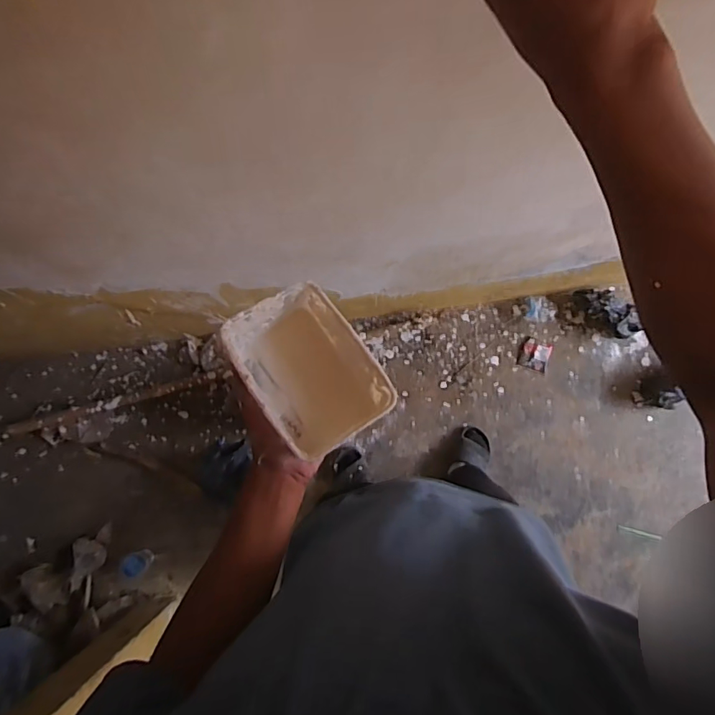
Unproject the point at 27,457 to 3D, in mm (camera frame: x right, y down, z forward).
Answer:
(-908, 275, 1336)

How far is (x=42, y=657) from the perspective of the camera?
1.17 m

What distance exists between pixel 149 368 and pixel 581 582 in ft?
4.51

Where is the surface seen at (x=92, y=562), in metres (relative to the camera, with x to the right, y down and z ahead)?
(-0.703, 0.546, 1.289)

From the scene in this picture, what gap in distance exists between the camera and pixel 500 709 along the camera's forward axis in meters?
0.22

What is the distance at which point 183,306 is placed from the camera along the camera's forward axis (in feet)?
3.60

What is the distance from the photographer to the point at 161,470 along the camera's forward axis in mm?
1368

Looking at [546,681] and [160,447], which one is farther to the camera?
[160,447]

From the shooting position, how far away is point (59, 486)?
1340mm

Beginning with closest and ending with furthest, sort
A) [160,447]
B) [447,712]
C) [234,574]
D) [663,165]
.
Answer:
1. [447,712]
2. [663,165]
3. [234,574]
4. [160,447]

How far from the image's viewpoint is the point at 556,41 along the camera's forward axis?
253 mm

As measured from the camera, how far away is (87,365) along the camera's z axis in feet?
4.52

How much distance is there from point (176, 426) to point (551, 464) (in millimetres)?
1084

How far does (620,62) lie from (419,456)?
4.063 feet

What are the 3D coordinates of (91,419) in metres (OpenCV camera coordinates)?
(-0.738, 0.173, 1.346)

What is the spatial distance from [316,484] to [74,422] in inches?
27.19

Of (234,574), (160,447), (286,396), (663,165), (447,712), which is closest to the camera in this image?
(447,712)

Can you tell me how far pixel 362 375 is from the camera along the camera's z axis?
52.0 cm

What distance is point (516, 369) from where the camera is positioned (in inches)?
56.83

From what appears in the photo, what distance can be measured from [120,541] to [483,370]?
1130 millimetres

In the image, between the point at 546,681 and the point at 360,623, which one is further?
the point at 360,623

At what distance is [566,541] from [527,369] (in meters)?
0.50

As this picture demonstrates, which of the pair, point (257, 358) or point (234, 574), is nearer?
point (234, 574)
